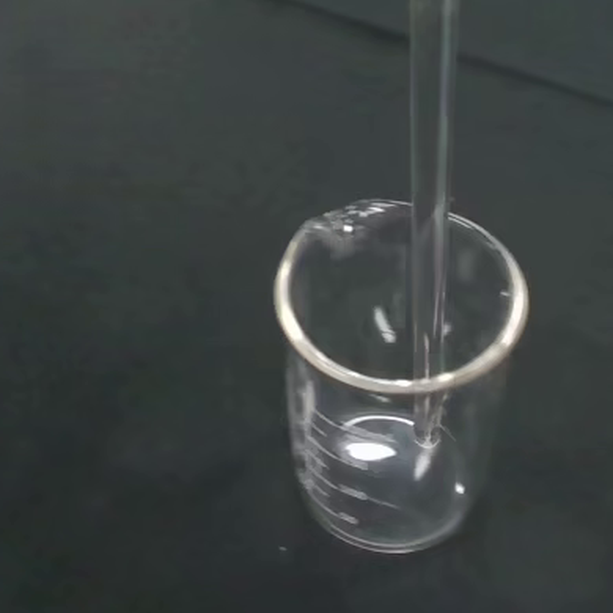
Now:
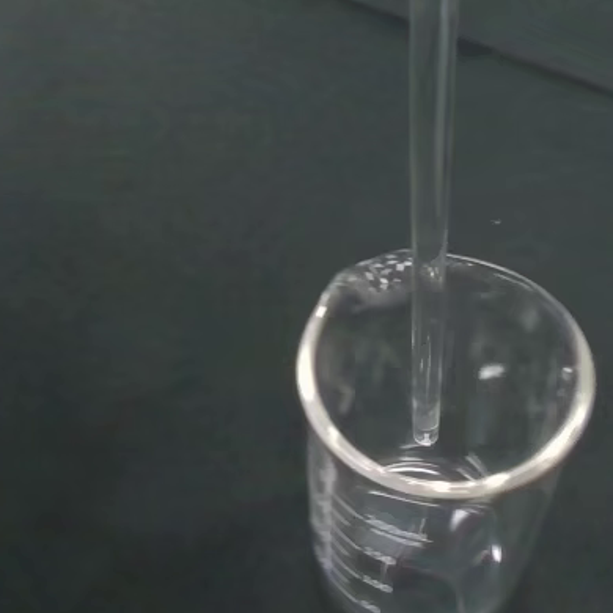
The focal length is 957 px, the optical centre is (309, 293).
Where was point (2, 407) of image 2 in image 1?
[11, 371]
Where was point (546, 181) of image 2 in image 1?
[497, 160]
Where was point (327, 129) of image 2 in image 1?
[298, 121]
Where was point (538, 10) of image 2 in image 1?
[487, 10]
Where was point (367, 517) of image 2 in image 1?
[341, 424]
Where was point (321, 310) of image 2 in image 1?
[291, 253]
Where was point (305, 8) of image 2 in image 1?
[274, 14]
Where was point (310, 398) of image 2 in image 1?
[288, 320]
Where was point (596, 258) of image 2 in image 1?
[543, 225]
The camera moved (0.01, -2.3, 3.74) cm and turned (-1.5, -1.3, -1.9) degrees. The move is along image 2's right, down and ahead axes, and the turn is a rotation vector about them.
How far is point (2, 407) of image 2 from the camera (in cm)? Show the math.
In image 1: (11, 371)
Lens distortion: small
Without the rotation = (11, 371) rotated by (1.5, 1.3, 1.9) degrees = (33, 336)
Parallax in y = 336 - 407 = -71 px
Pixels from centre = 336 - 293 = 43 px
Depth = (focal length * move down - pixels from centre * move ahead) / parallax = (957 * (-2.3) - 43 * 3.74) / (-71) = (-2201.1 - 160.82) / (-71) = -2361.92 / (-71) = 33.3 cm
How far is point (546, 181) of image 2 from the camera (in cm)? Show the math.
In image 1: (497, 160)
Lens distortion: small
Without the rotation = (497, 160) rotated by (1.5, 1.3, 1.9) degrees = (525, 140)
Parallax in y = 140 - 181 = -41 px
Pixels from centre = 140 - 293 = -153 px
Depth = (focal length * move down - pixels from centre * move ahead) / parallax = (957 * (-2.3) - (-153) * 3.74) / (-41) = (-2201.1 - (-572.22)) / (-41) = -1628.88 / (-41) = 39.7 cm
